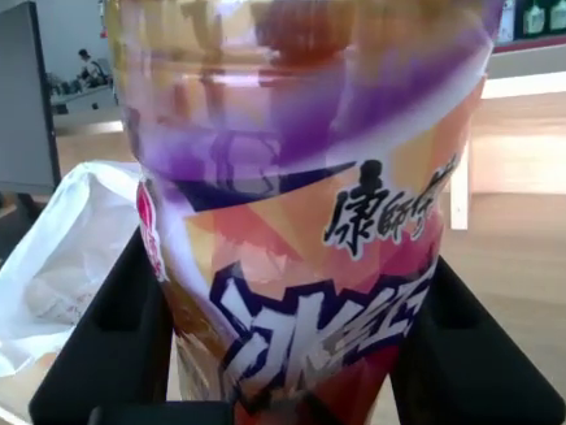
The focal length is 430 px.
Prompt: Depth of point <456, 259> from the viewer (cm)? Round it.
Response: 49 cm

Prompt: Guess how far point <116, 406> is from the lens. (Unit: cm) Round it.
Response: 6 cm

Prompt: closer one? point <121, 230> / point <342, 412>
Response: point <342, 412>

Prompt: Where along the depth axis is point <87, 211>, counting from the camera (cm)? Round it.
Response: 61 cm

Prompt: What is the depth value of point <414, 306> (cm)? Round it.
Response: 8 cm

Prompt: Find the distance between point <87, 211> and point <121, 230>. (Unit: cm) Round it.
Response: 6 cm

